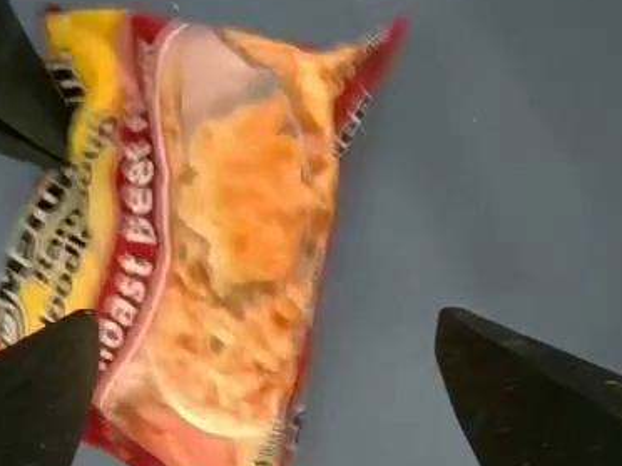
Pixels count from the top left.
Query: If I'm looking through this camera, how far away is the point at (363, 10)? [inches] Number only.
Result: 6.0
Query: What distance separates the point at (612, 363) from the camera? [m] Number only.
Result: 0.147
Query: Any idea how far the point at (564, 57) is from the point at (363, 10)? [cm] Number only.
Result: 5.1
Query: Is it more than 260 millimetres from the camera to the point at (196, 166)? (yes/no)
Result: No
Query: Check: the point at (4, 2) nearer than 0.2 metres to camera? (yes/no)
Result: Yes
